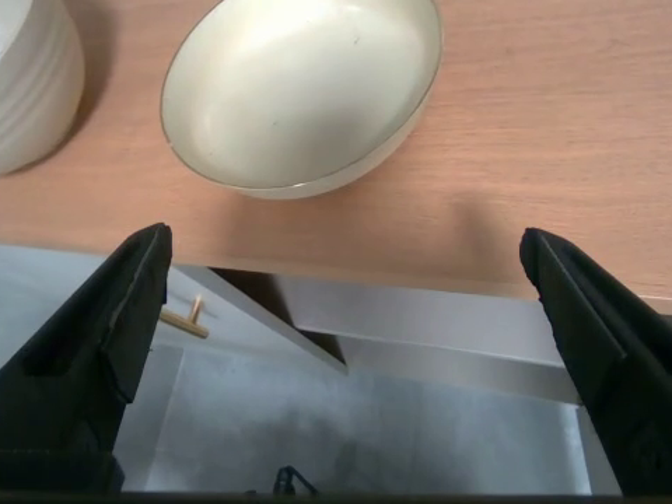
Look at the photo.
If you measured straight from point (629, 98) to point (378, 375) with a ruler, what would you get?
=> 0.755m
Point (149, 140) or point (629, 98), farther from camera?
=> point (149, 140)
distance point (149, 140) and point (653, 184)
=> 0.274m
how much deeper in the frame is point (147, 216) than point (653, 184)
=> 0.055m
